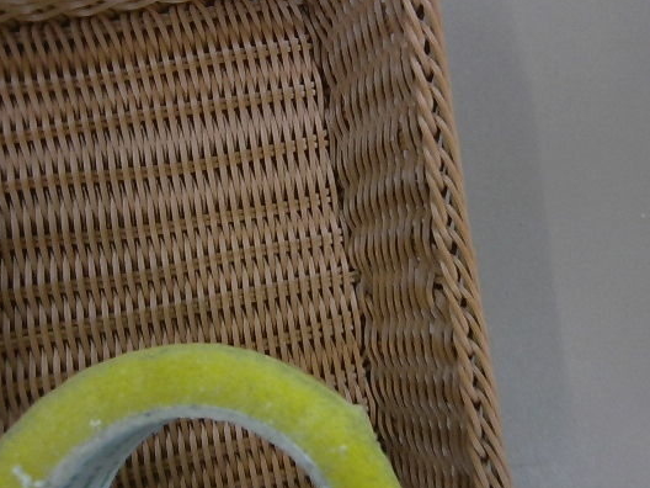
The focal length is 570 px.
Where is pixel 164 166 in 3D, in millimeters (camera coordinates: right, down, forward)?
(-75, -36, 267)

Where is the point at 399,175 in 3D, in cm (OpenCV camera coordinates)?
(3.1, -2.8, 23.5)

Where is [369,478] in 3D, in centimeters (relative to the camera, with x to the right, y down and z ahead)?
(0.9, 4.6, 11.2)

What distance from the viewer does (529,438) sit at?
12.15 inches

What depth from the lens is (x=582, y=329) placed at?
31.1cm

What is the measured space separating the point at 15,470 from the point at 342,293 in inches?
7.26

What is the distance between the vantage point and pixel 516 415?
0.307 metres

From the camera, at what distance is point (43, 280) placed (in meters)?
0.261

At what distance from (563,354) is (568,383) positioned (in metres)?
0.017

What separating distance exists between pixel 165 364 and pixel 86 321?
0.552 ft

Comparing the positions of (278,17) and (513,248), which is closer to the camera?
(278,17)

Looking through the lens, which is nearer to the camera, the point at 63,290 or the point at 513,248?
the point at 63,290

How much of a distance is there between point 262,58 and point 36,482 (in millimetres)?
210

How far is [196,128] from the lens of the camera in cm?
26.8

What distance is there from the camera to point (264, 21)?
270mm

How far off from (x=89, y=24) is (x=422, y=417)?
231 millimetres

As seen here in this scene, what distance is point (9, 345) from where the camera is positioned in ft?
0.853

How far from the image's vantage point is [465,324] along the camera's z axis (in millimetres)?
219

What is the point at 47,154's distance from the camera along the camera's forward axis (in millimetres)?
260

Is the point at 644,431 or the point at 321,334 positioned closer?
the point at 321,334

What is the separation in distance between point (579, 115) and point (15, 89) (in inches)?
11.02
